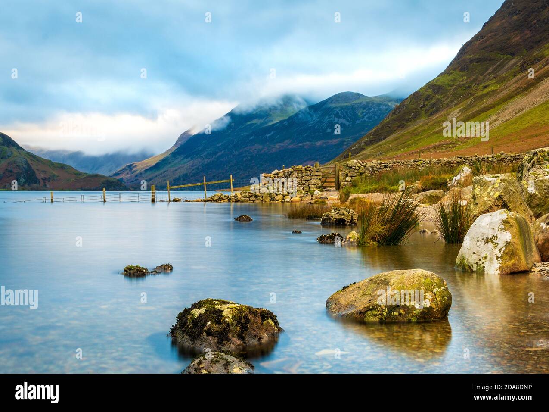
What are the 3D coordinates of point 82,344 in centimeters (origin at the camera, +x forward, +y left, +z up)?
(674, 260, -188)

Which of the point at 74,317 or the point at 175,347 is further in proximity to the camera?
the point at 74,317

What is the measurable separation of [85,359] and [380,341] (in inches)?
147

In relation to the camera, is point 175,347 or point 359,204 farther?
point 359,204

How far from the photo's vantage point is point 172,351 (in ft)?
21.1

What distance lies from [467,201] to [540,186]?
2.39 m

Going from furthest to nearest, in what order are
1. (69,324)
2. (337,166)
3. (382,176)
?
(337,166)
(382,176)
(69,324)

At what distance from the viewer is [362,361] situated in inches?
231

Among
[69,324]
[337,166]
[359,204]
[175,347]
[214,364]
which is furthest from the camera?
[337,166]

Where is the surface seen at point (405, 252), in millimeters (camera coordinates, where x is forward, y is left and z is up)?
(14844, -3887, -1387)

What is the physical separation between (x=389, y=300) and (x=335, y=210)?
17.3 m

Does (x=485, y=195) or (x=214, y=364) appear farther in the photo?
(x=485, y=195)

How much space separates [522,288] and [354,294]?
3.53m

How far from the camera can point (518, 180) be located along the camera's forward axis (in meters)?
18.0

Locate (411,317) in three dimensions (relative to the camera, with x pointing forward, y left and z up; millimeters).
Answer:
(7489, -2058, -1668)

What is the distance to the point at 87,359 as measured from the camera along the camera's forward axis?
6.17m

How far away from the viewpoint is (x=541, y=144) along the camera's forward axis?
69.8 metres

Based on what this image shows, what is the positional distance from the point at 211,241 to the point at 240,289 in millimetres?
9363

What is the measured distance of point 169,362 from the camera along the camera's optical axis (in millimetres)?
6060

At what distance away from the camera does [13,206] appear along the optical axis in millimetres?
59620

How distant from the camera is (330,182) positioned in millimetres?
55139

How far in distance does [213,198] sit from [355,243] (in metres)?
44.9

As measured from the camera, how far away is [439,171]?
35.5m
